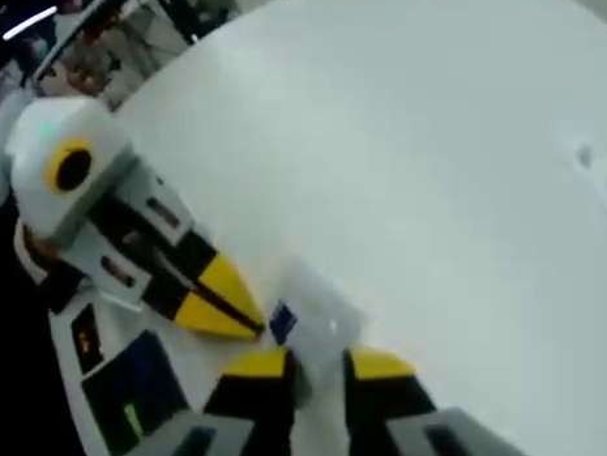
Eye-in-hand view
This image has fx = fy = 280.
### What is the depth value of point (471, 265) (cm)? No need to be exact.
14 cm

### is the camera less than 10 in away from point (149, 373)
yes

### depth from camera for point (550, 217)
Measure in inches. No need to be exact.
5 in

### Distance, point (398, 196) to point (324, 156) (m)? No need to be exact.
0.06 m

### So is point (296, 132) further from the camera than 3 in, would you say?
yes

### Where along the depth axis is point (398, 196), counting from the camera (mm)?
169 mm

